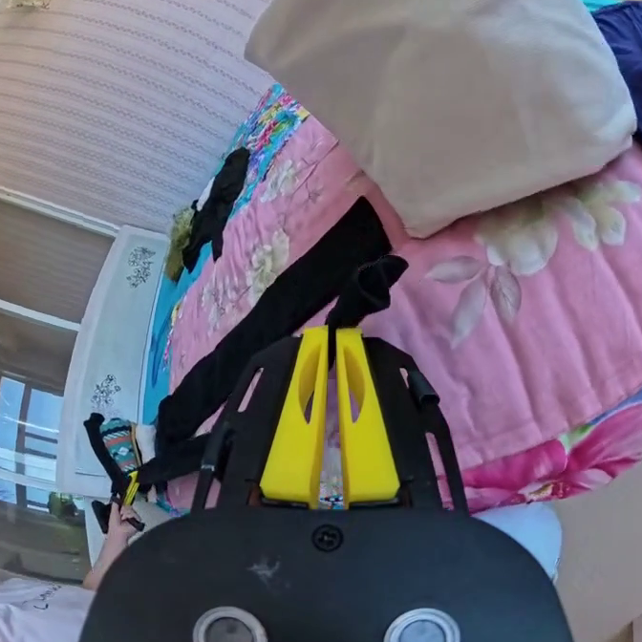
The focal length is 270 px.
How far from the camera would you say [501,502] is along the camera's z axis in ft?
0.667

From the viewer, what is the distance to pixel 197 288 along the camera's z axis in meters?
1.044

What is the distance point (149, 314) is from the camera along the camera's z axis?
1.717 m

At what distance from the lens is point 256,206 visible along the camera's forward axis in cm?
75.0

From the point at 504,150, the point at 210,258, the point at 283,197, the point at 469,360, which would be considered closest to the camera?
the point at 504,150

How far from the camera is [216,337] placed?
751 mm

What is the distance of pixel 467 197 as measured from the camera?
217 mm

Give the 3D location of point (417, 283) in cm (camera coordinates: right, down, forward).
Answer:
(11.2, -4.5, 29.8)

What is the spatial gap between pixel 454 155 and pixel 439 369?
209mm

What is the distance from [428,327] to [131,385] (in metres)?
1.796

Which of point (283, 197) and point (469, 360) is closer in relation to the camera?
point (469, 360)

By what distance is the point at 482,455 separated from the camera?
213 millimetres

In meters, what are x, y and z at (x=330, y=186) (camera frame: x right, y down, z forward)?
(0.016, -0.264, 0.489)

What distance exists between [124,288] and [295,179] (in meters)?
1.769

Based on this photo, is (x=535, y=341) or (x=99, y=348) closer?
(x=535, y=341)

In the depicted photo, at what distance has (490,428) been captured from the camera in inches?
8.32

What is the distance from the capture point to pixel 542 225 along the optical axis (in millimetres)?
197

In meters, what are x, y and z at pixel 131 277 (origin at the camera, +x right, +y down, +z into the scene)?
(-1.467, -0.340, 1.756)

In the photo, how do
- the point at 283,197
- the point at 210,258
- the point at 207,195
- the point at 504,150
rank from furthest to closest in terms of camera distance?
the point at 207,195
the point at 210,258
the point at 283,197
the point at 504,150

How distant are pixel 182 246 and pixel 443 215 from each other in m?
1.560

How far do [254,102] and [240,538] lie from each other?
6.911 feet

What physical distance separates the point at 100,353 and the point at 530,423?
2017 mm
